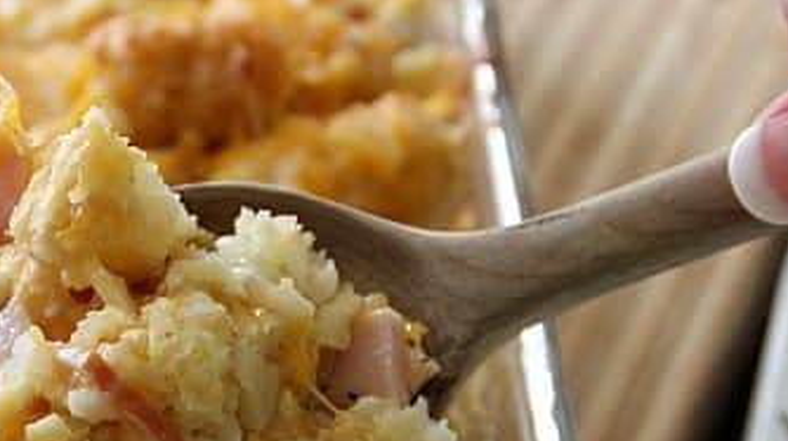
Tell me the distance from the camera to pixel [88, 50]. I need it in inches. Roughly is fine. Tell me briefly.
Depth: 18 inches.
Would you say the wooden spoon sits under 6.9 inches away from the camera? Return a boolean.
False
How far is pixel [130, 411] away from the wooden spoon located at [506, 258] (inches)? Roughly is fine. Tell me briefly.
Around 3 inches, point to point.
Guess how far pixel [359, 371] is from the lens. I need it in inches. Roughly is fine. Tell me briefly.
Around 15 inches.
